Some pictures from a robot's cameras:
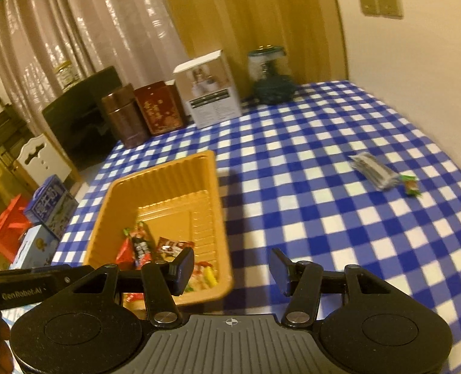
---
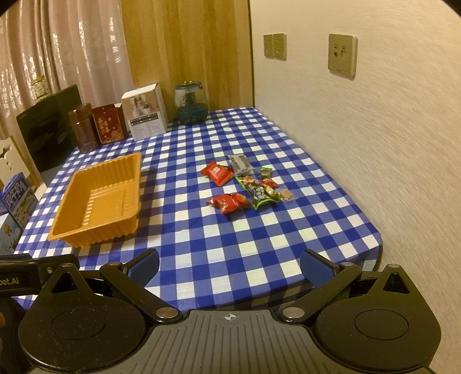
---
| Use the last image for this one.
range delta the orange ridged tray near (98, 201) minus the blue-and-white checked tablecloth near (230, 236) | 11 cm |
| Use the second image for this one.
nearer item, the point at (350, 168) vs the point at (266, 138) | the point at (350, 168) |
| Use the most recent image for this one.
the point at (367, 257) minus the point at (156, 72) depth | -40 cm |
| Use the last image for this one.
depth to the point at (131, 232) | 40 cm |
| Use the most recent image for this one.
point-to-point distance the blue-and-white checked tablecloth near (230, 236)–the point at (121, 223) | 20 cm |
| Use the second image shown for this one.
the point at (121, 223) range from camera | 36 cm |
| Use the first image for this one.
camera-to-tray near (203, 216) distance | 37 cm |
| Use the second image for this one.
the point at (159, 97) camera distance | 73 cm |
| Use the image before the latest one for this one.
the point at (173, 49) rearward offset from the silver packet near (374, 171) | 97 cm |
